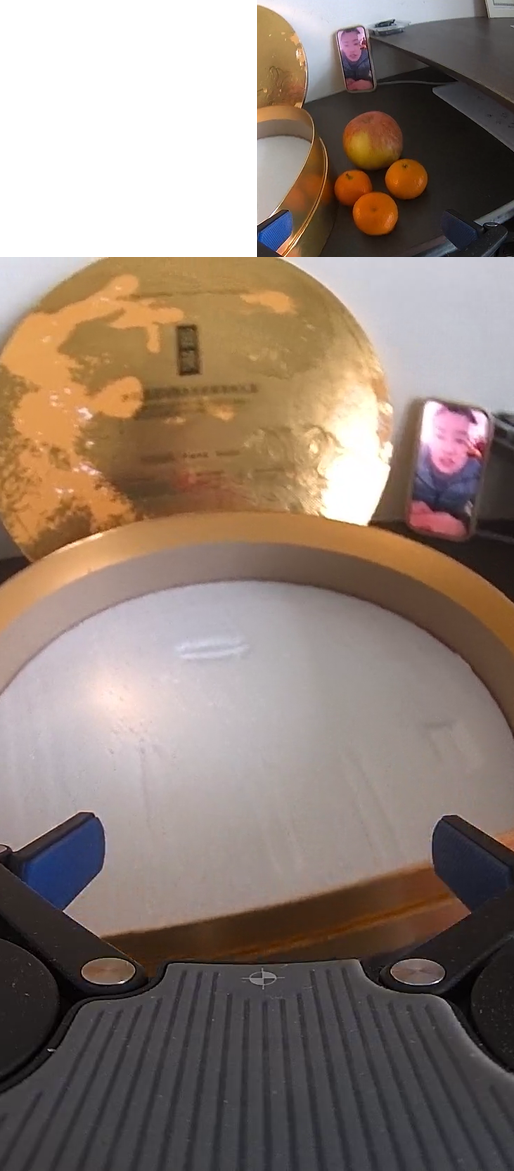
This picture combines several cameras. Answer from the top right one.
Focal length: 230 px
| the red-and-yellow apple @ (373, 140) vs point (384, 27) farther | point (384, 27) |
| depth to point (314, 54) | 52.7 cm |
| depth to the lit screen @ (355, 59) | 51.9 cm |
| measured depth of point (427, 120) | 39.1 cm |
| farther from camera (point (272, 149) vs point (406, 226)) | point (272, 149) |
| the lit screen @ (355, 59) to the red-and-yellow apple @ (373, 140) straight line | 30.5 cm |
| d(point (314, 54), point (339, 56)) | 6.4 cm |
